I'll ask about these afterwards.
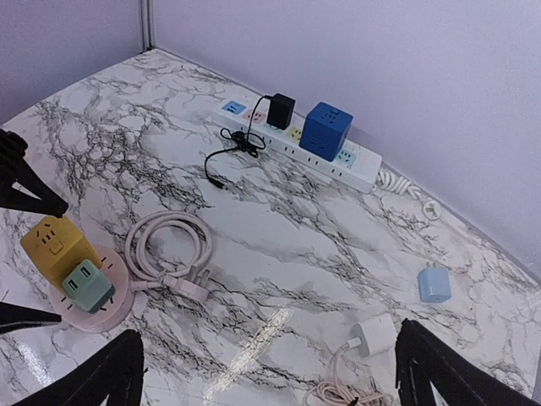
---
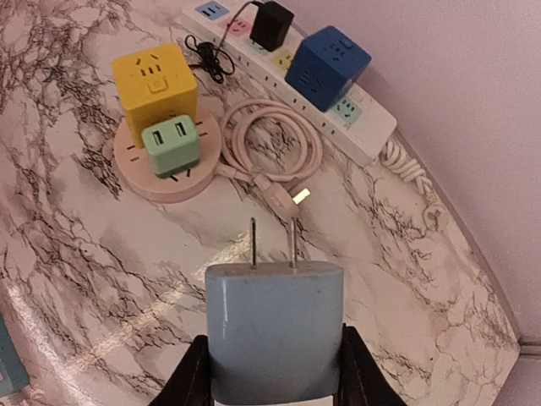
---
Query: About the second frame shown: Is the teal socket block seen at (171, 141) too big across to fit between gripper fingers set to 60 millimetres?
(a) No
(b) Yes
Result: (a) No
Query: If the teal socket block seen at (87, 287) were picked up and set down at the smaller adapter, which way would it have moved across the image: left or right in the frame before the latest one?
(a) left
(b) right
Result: (b) right
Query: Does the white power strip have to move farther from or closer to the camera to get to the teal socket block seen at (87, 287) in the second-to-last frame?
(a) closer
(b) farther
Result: (a) closer
